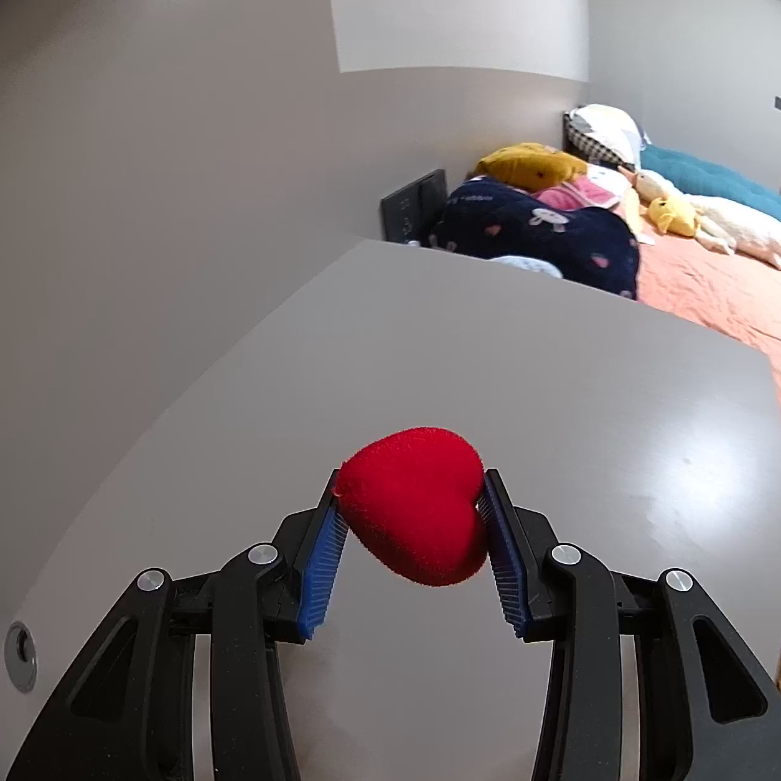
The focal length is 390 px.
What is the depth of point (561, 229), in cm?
43.2
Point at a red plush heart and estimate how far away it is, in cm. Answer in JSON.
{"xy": [406, 493], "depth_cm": 9.6}
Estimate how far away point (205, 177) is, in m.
0.230
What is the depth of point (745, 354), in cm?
27.2
